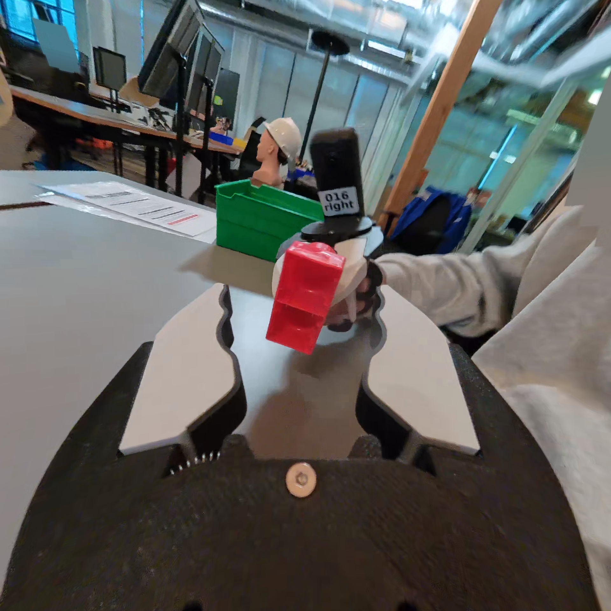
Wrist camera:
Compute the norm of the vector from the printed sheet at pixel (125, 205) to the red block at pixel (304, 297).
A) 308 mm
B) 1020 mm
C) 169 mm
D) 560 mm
D) 560 mm
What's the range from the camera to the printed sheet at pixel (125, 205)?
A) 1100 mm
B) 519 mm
B) 519 mm
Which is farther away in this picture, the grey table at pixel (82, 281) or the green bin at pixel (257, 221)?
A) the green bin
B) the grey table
A) the green bin
